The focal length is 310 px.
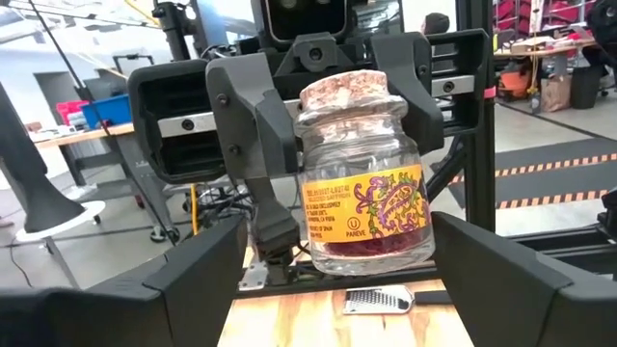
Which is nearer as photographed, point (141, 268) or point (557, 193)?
point (141, 268)

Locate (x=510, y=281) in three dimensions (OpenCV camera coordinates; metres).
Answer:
(0.044, 0.023, 0.068)

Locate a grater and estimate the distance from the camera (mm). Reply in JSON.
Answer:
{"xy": [378, 302], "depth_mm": 525}

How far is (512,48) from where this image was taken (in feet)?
14.066

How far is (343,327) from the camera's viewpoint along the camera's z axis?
49.5 centimetres

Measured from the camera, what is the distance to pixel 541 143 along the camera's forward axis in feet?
9.840

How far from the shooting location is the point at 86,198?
2866 mm

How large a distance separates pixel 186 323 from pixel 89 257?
130.23 inches

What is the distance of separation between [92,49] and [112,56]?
0.308 m

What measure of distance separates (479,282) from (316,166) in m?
0.054

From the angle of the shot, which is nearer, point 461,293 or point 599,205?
point 461,293

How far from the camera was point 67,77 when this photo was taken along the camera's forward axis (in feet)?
13.188

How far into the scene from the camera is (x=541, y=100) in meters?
3.963

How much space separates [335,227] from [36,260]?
3.745 meters

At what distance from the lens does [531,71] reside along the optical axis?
4.240 meters

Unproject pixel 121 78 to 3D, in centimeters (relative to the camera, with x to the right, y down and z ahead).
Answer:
(-234.0, -121.3, 382.8)

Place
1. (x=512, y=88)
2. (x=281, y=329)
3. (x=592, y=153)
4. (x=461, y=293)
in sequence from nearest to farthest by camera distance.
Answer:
1. (x=461, y=293)
2. (x=281, y=329)
3. (x=592, y=153)
4. (x=512, y=88)

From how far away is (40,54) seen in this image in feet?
12.847
